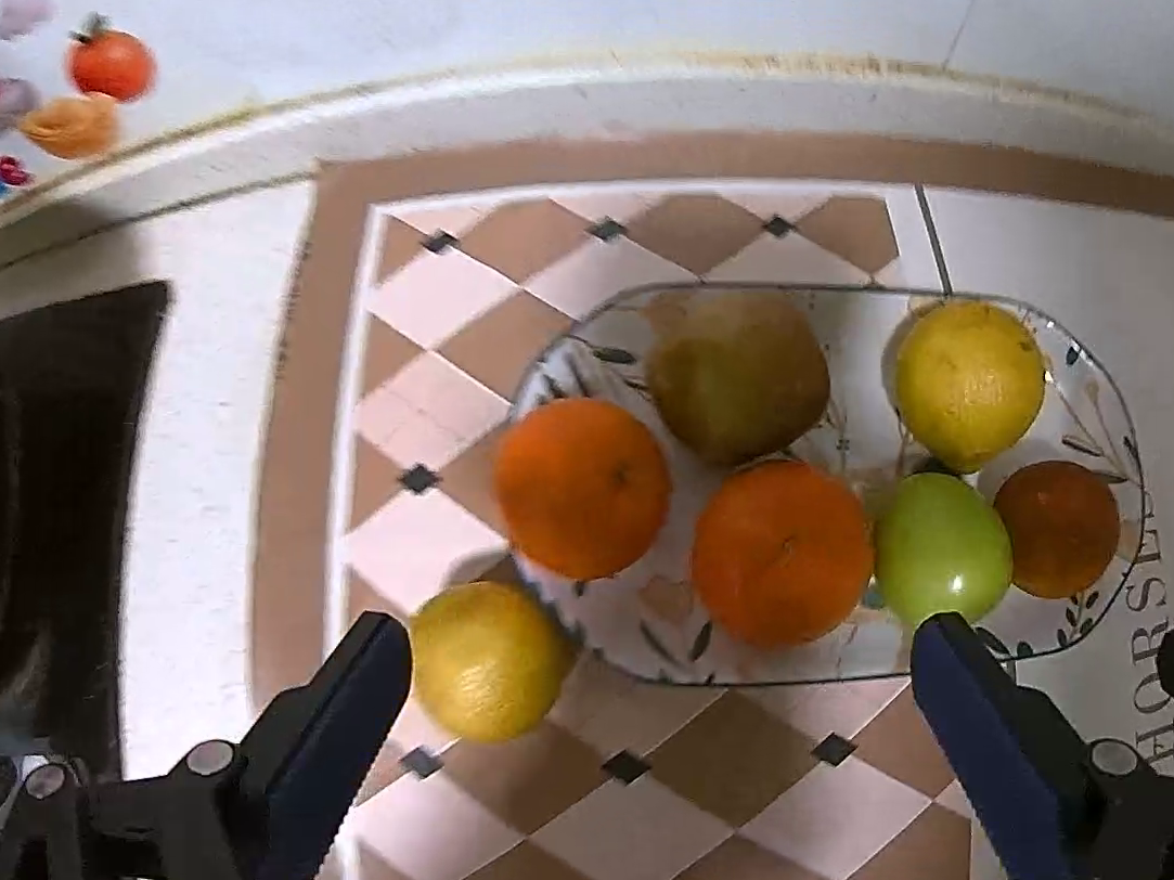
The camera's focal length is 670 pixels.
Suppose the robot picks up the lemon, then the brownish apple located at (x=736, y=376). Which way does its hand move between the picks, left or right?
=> left
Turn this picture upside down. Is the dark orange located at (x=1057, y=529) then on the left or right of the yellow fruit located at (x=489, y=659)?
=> left
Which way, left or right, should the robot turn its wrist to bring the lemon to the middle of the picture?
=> right
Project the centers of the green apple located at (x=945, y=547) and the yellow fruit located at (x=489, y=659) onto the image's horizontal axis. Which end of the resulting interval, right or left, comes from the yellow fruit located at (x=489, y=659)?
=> left
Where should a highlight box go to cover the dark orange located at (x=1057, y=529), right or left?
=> right
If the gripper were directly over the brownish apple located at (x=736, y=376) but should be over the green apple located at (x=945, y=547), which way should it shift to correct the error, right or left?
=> right
